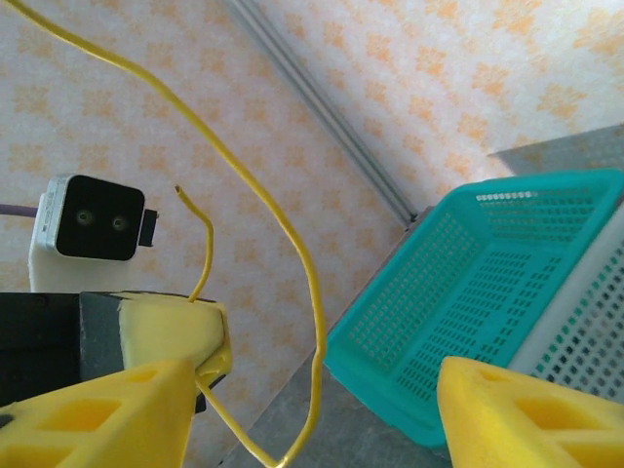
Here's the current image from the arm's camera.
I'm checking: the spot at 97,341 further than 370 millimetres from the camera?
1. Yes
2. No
2
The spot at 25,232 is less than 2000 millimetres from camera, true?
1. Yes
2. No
1
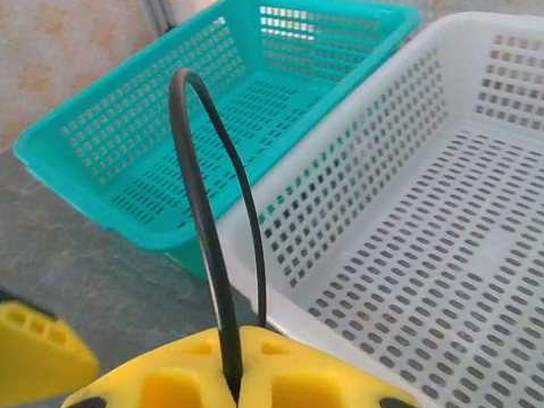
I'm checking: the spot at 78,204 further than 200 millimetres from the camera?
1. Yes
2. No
1
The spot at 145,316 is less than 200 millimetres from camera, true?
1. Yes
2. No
2
